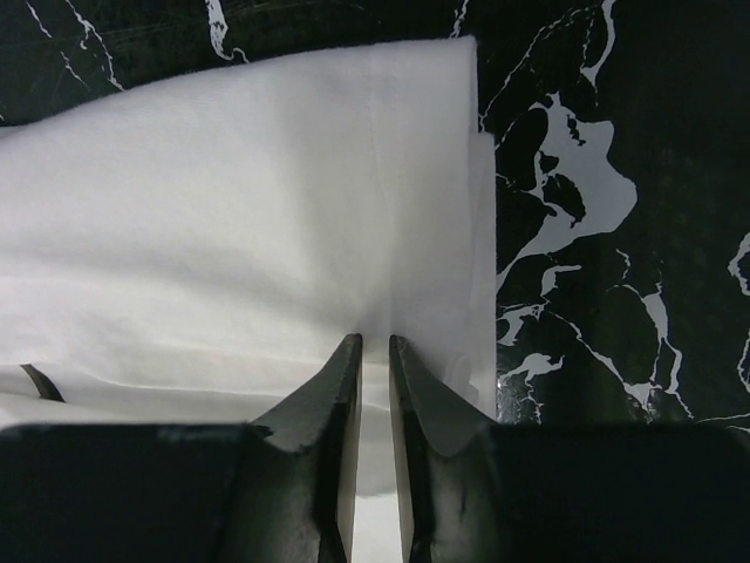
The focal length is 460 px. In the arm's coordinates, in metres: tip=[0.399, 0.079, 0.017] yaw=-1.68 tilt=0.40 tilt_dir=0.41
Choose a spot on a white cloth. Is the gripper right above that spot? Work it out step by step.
White cloth: pixel (209, 223)
Going straight down, the gripper lands at: (374, 344)
Offset right in the picture ≈ -0.051 m
Offset up in the picture ≈ 0.039 m
Picture right, in the arm's axes = (cos(yaw), sin(yaw)) = (cos(-1.68), sin(-1.68)) = (-0.109, -0.994)
Picture up, in the arm's axes = (-sin(yaw), cos(yaw)) = (0.994, -0.109)
Move = offset right × picture right + offset up × picture up = -0.051 × (-0.109, -0.994) + 0.039 × (0.994, -0.109) = (0.044, 0.046) m
New position = tip + move = (0.399, 0.079) + (0.044, 0.046) = (0.443, 0.125) m
Distance to move = √(0.044² + 0.046²) = 0.064 m
Lined up (within 0.02 m)? 0.064 ≥ 0.02, so no
